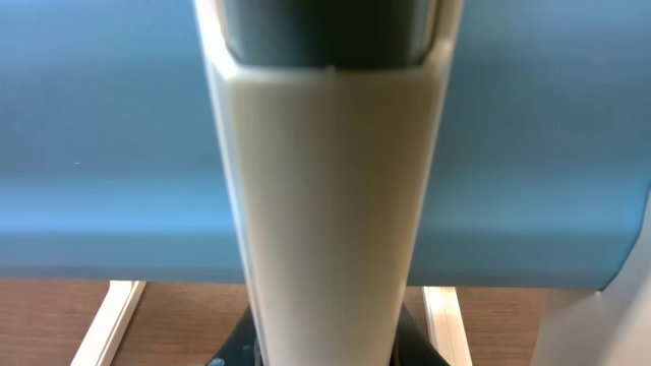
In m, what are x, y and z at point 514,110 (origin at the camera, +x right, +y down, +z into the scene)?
(0.036, -0.014, 0.062)

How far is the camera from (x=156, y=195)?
7.7 centimetres

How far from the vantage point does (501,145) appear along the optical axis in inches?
2.54

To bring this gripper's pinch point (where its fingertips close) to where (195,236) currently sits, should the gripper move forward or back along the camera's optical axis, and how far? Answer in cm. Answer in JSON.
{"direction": "back", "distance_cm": 1.9}

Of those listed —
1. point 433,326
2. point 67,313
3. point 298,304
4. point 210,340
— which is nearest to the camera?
point 298,304

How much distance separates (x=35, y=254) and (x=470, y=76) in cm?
11.5

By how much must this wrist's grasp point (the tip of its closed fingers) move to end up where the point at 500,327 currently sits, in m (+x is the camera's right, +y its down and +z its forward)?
(0.144, 0.086, 0.170)

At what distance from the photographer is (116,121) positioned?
7.0 cm

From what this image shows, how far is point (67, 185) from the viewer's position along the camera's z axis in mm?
78

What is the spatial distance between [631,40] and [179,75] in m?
0.08

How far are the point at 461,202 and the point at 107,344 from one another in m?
0.32

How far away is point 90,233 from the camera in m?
0.08

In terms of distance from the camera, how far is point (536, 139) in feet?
0.21

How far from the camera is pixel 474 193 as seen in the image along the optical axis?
69 mm

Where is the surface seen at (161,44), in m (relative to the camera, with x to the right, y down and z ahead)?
(-0.030, -0.026, 0.062)

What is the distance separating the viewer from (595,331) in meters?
0.08

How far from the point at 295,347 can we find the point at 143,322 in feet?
1.00

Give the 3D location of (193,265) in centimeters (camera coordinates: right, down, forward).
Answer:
(-3.3, 2.0, 8.4)

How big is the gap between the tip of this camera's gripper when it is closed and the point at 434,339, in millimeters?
198

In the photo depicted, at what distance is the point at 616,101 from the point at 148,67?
0.09 meters

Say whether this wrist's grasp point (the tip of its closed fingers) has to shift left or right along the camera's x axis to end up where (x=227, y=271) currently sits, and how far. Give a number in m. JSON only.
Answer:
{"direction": "left", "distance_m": 0.024}

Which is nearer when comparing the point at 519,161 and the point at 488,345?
the point at 519,161

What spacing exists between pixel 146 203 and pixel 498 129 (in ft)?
0.26

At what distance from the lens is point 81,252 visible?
0.09m

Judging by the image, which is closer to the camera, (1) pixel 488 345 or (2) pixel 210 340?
(1) pixel 488 345

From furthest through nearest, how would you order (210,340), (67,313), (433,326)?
1. (67,313)
2. (210,340)
3. (433,326)
